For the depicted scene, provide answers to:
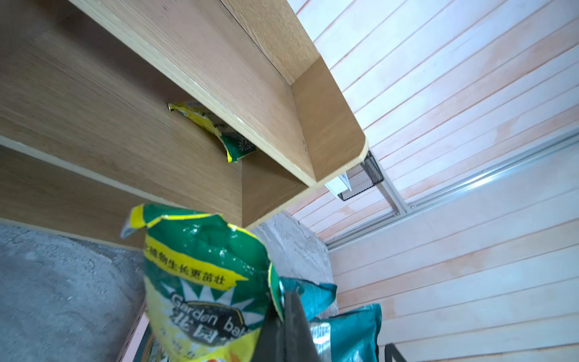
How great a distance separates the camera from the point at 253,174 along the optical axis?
38.3cm

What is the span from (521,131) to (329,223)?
27.06 inches

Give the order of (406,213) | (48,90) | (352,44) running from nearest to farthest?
(48,90), (352,44), (406,213)

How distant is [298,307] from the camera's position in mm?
81

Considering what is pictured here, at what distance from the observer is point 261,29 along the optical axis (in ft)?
1.131

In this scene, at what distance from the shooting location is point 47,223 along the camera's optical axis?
10.81 inches

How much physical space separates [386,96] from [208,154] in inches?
19.15

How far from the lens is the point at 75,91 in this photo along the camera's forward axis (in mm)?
234

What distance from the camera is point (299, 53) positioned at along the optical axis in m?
0.380

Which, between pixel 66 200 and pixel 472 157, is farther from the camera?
pixel 472 157

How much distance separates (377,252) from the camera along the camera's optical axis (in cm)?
85.7

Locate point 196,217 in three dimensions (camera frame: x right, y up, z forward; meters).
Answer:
(-0.038, -0.013, 0.089)

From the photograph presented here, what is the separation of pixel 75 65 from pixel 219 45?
18.1cm

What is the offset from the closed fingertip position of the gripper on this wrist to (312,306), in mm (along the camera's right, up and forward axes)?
(34, -85, 146)

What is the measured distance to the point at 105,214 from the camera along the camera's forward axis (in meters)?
0.330

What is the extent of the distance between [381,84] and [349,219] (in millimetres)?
535

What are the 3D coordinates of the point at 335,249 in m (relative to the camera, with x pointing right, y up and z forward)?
(0.248, -0.289, 0.979)

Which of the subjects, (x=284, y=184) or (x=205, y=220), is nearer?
(x=205, y=220)

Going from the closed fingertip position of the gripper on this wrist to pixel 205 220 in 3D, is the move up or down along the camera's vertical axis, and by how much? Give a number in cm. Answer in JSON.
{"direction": "up", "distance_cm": 3.6}

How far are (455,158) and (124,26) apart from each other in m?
0.896

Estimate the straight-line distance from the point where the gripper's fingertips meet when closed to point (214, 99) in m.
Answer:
0.152

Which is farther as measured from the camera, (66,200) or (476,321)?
(476,321)

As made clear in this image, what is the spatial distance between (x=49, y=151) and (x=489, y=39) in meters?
0.821

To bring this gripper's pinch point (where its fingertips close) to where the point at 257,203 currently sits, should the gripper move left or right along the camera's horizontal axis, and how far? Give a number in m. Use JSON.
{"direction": "left", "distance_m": 0.045}

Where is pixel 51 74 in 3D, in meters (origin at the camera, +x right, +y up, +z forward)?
(-0.254, 0.113, 0.221)

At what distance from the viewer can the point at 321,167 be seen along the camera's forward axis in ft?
0.902

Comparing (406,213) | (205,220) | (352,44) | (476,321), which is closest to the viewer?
(205,220)
